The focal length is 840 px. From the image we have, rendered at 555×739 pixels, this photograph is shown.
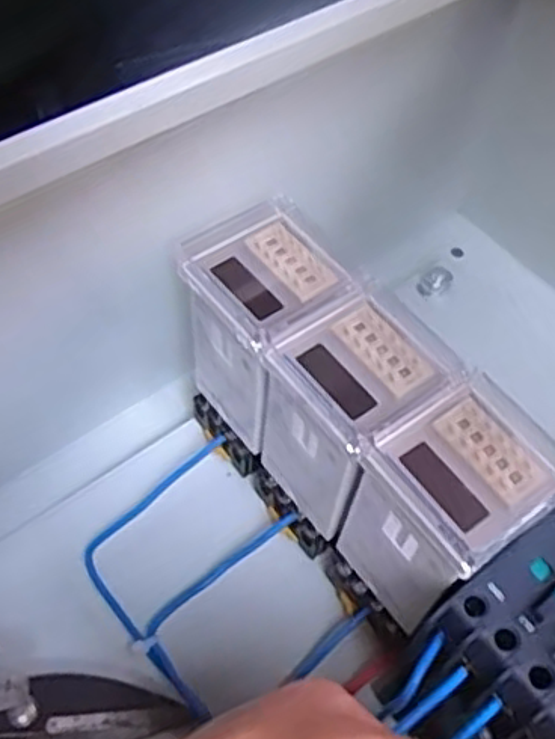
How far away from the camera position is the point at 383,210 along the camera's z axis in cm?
50.1

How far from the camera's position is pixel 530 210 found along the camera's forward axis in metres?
0.465

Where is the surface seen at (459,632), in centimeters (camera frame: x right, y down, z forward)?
(5.7, 8.2, 26.6)

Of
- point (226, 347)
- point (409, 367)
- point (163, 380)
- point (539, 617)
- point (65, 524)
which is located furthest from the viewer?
point (163, 380)

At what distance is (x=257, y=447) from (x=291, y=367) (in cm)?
7.2

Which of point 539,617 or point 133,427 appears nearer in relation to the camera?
point 539,617

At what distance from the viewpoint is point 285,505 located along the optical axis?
0.366 meters

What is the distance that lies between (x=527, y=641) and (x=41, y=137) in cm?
21.3

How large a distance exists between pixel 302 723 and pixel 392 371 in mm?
127

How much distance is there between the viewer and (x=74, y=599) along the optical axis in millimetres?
360

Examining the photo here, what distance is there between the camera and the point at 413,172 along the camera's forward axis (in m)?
0.477

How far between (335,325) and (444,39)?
21.1 cm

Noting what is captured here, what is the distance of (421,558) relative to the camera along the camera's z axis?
28.6 centimetres

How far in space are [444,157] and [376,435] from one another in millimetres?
243

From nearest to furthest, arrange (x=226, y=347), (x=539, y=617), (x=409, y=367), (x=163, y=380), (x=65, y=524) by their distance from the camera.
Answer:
(x=539, y=617), (x=409, y=367), (x=226, y=347), (x=65, y=524), (x=163, y=380)

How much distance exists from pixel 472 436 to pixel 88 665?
177 mm

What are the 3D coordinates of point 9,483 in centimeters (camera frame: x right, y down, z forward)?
(-12.5, 5.3, 39.9)

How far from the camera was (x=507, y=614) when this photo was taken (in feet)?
0.869

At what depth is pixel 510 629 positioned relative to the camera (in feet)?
0.861

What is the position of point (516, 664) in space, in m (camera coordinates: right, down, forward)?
(0.072, 0.089, 0.258)

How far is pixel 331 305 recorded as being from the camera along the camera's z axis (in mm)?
308

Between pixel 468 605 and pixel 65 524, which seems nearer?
pixel 468 605
